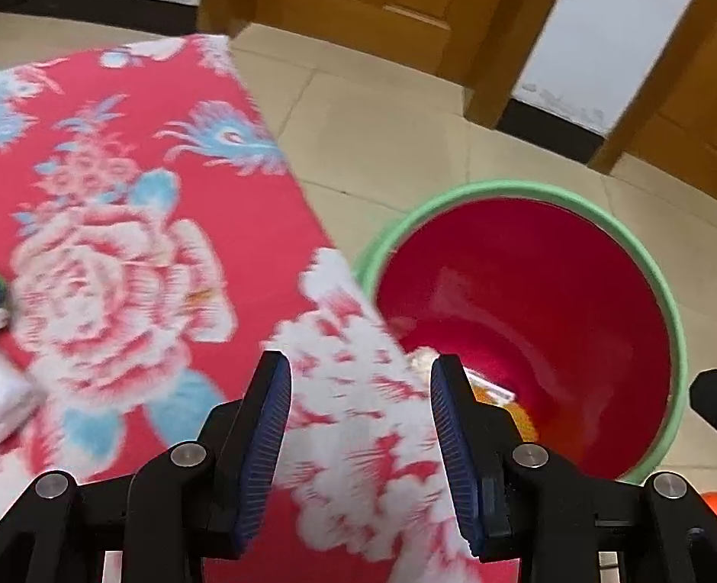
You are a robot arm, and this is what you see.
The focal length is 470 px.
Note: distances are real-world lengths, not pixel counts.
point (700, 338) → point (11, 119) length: 151.6 centimeters
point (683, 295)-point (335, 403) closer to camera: Point (335, 403)
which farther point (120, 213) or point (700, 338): Point (700, 338)
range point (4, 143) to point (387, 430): 29.1 centimeters
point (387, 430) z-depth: 20.2 centimeters
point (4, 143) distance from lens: 23.4 centimeters
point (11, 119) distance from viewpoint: 24.5 centimeters
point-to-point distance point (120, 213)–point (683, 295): 144.8 centimeters
